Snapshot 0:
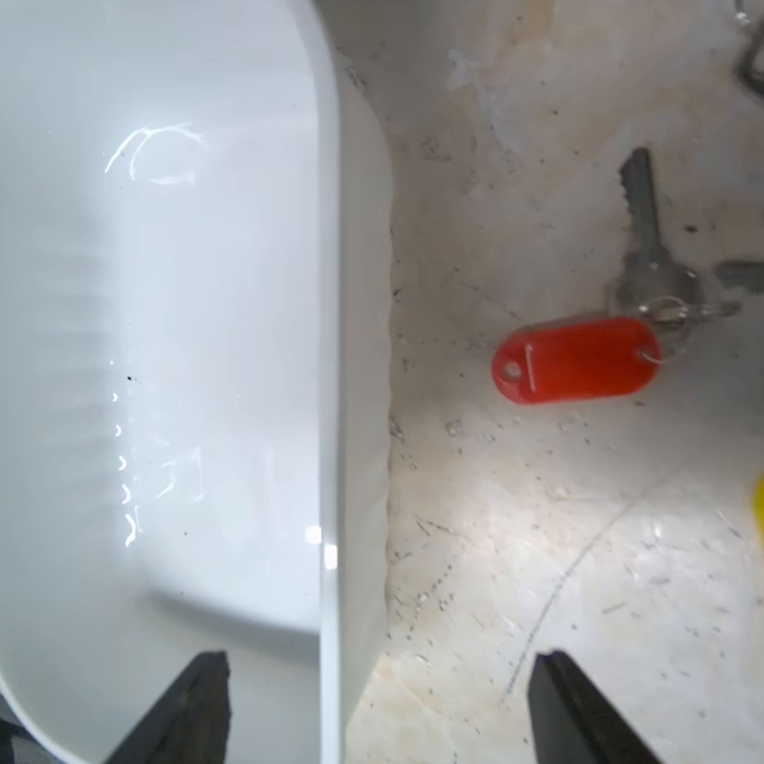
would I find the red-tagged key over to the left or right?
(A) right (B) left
(A)

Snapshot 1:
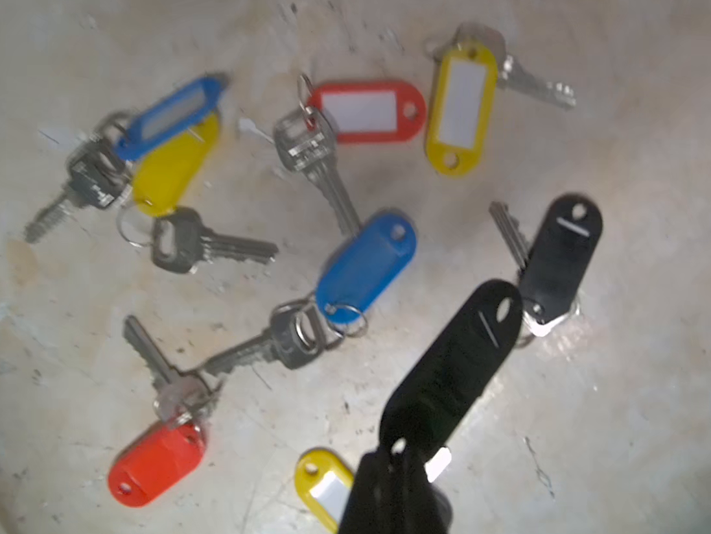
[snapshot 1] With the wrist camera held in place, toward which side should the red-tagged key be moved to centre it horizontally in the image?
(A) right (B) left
(A)

